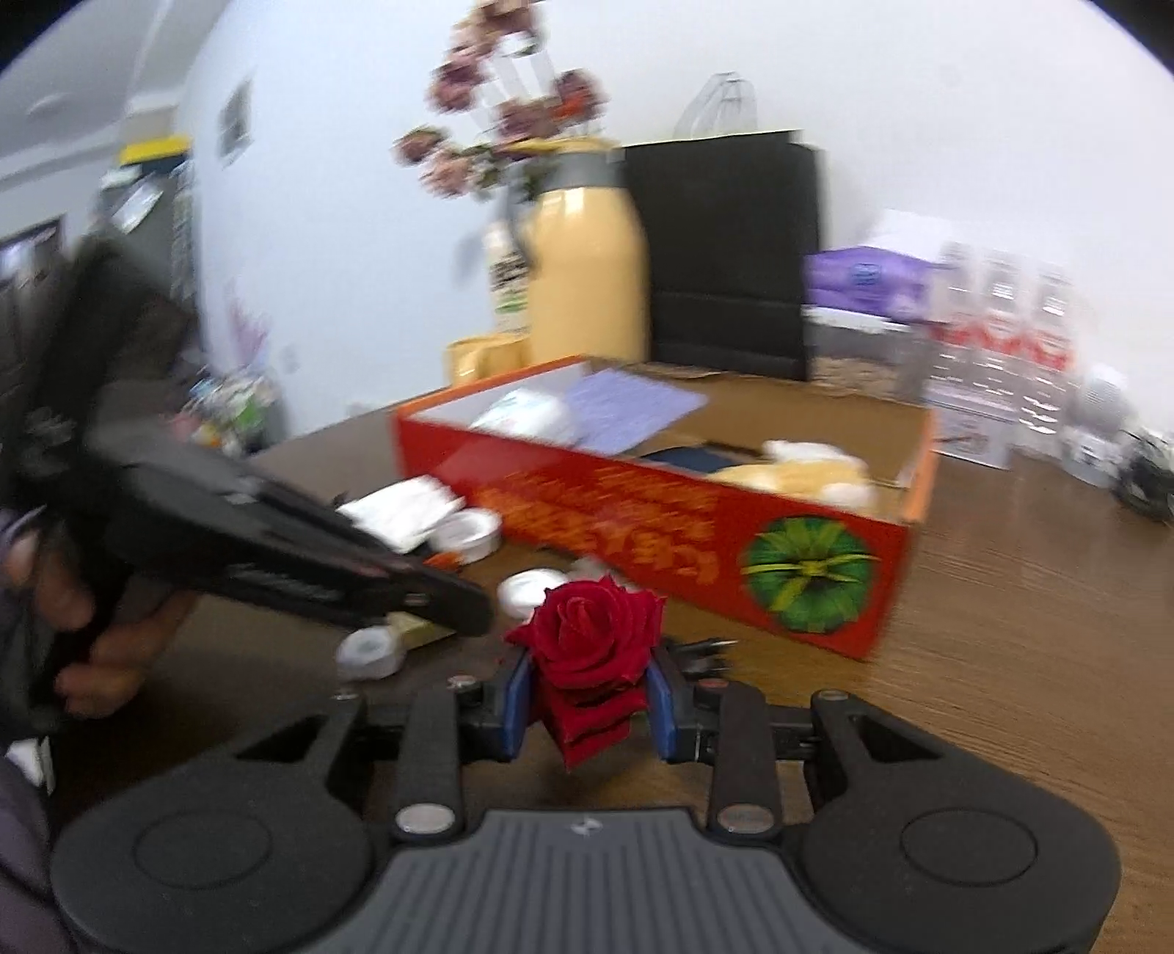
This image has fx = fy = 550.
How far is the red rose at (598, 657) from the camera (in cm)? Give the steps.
Real span ≈ 3.7 cm
Edges: (556, 588), (633, 715)
Span in pixels = √((633 - 556)² + (715 - 588)²) = 149 px
Depth = focal length × real span / span in pixels = 550 × 3.7 / 149 = 13.7 cm
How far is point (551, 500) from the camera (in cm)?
29.7
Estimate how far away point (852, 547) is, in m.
0.204
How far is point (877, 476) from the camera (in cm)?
39.2
